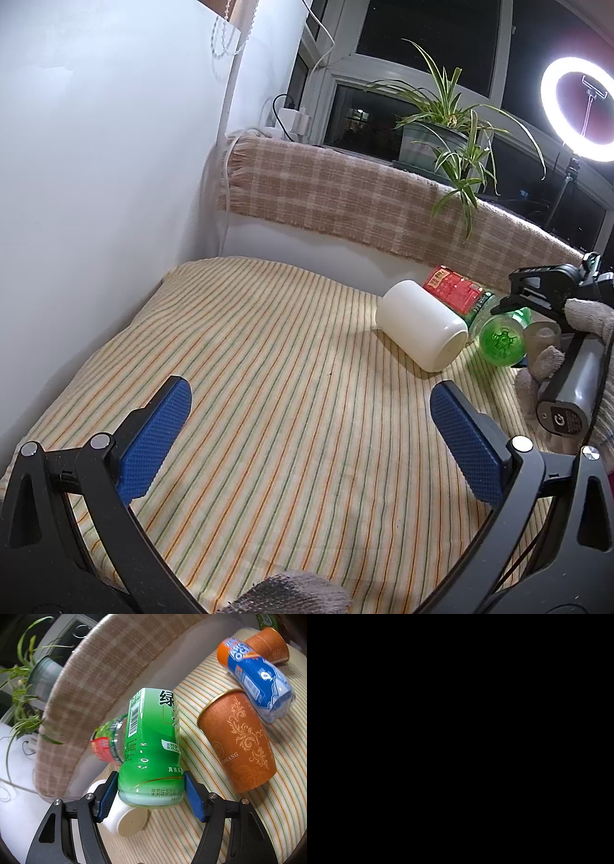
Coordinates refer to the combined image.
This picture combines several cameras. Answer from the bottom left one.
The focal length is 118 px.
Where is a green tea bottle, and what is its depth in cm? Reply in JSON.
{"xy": [151, 748], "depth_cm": 9.7}
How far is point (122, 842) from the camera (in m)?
0.180
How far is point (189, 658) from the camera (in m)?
0.216
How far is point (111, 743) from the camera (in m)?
0.149
